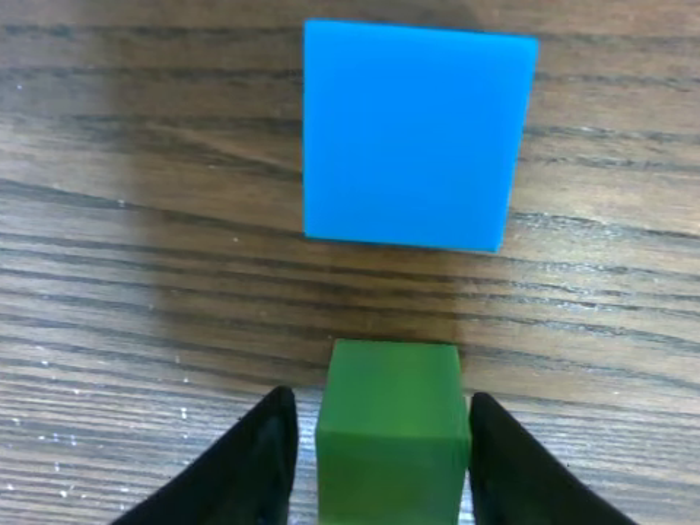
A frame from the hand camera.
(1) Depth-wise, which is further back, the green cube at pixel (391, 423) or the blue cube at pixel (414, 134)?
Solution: The green cube
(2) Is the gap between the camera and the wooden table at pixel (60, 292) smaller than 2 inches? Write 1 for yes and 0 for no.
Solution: 0
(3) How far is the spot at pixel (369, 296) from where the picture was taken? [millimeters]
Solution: About 96 millimeters
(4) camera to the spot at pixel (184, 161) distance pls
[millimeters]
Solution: About 88 millimeters
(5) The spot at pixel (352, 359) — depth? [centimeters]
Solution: About 9.5 centimeters
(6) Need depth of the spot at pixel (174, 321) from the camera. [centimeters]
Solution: About 10.3 centimeters
